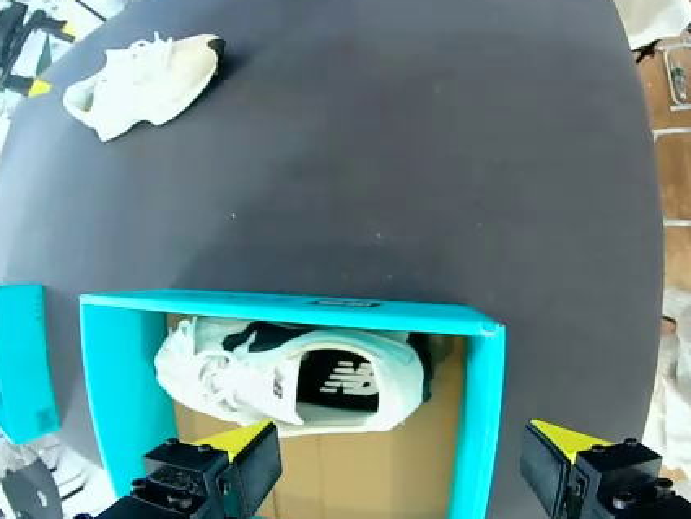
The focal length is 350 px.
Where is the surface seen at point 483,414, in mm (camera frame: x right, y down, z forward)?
(85, 97, 188)

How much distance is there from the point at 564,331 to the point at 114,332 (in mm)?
474

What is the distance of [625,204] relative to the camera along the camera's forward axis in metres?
0.280

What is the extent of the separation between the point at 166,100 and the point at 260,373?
0.378m

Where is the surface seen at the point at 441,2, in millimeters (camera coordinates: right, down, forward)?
(105, -343, 347)

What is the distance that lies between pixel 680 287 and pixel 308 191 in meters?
1.363

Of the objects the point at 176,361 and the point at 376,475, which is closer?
the point at 176,361

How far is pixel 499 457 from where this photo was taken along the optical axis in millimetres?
293

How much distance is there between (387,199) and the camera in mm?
342

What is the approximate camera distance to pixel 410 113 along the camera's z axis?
1.128 ft

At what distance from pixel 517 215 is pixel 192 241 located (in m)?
0.369

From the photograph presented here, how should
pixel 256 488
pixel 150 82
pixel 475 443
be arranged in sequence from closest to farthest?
pixel 256 488, pixel 475 443, pixel 150 82

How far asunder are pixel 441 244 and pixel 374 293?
0.081 meters

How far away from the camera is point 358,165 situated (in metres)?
0.352

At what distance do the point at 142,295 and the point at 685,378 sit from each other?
86.5cm

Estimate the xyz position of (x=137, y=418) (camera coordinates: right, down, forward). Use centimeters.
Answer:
(-25.5, 17.4, 32.0)

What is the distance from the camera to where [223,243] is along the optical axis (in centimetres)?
38.4

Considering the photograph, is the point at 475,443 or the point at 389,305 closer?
the point at 475,443

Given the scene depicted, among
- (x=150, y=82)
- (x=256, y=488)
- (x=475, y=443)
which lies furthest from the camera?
(x=150, y=82)

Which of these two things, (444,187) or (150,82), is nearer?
(444,187)

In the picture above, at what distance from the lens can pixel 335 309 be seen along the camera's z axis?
22.1 cm

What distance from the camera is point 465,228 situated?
0.322 meters

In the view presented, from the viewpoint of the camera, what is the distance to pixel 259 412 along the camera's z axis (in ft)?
0.838
